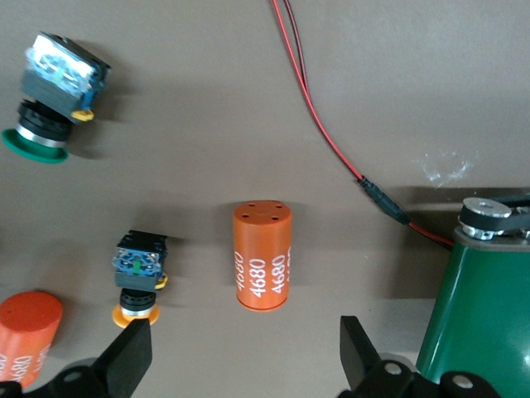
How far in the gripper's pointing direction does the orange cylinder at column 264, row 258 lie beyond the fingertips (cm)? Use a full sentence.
The orange cylinder at column 264, row 258 lies ahead of the gripper tips, along the gripper axis, by 7.5cm.
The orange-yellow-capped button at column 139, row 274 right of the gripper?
nope
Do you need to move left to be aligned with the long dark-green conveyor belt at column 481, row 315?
nope
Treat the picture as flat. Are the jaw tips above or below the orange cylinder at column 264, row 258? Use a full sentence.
In the picture, the jaw tips are below the orange cylinder at column 264, row 258.
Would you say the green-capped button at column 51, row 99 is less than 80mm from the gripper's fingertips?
nope
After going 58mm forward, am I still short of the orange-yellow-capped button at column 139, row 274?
yep
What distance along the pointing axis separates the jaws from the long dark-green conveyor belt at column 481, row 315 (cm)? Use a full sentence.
The long dark-green conveyor belt at column 481, row 315 lies ahead of the gripper tips, along the gripper axis, by 7.1cm.
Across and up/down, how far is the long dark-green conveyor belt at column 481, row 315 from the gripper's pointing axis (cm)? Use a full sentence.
The sideways and vertical offset from the gripper's axis to the long dark-green conveyor belt at column 481, row 315 is 17.0cm right and 2.8cm down.
